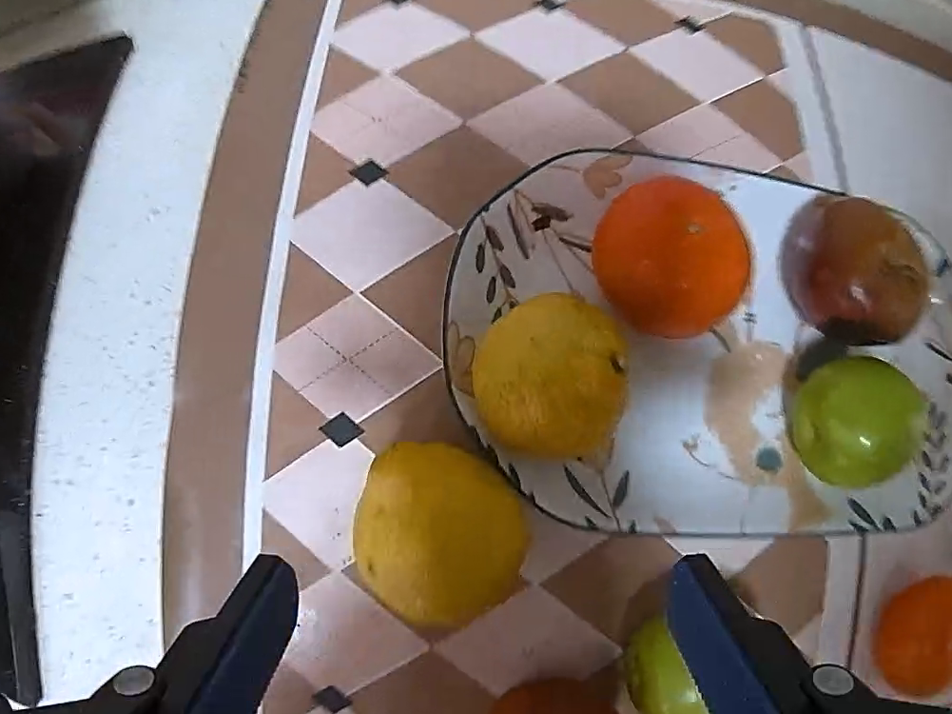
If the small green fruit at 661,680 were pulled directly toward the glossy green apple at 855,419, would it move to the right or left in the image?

right

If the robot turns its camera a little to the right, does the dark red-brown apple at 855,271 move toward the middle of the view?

yes

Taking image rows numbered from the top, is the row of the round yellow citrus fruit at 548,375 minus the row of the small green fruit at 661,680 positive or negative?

negative

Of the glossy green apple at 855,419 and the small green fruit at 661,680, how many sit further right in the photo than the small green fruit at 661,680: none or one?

one

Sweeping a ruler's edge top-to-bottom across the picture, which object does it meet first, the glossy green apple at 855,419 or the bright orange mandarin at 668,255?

the bright orange mandarin

